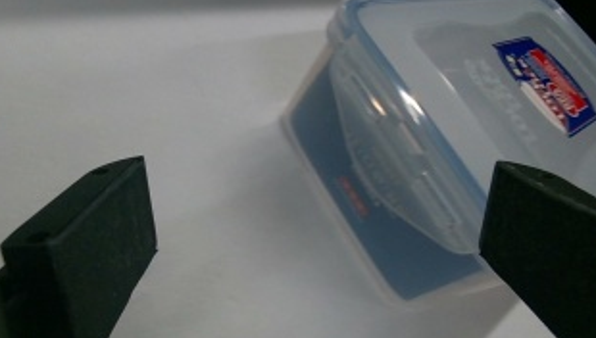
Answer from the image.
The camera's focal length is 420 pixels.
- How much farther into the scene does point column 466, row 317 lie than point column 402, row 185? Use a full sentence.
- The front-to-back separation from point column 402, row 185 back to point column 466, row 317 is 0.042m.
- Find the depth of point column 475, row 171. Use a full sentence.
- The camera sees point column 475, row 171 at a depth of 0.142m.
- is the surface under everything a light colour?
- yes, it's whitish
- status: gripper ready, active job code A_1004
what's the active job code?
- A_1004
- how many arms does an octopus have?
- eight
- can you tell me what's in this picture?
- a clear plastic container with a clip-on lid sits tilted on a pale surface, with two dark gripper fingers at the sides.
- camera to point column 589, row 237 distance pls
Use a full sentence.
- Point column 589, row 237 sits 0.075m from the camera.
- Between point column 275, row 144 and the box at column 470, row 125, which is nearer the lens? Use a full sentence.
- Measured from the camera, the closer of the box at column 470, row 125 and point column 275, row 144 is the box at column 470, row 125.
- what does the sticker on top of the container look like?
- it's a dark blue sticker with red and white areas and some light lettering.
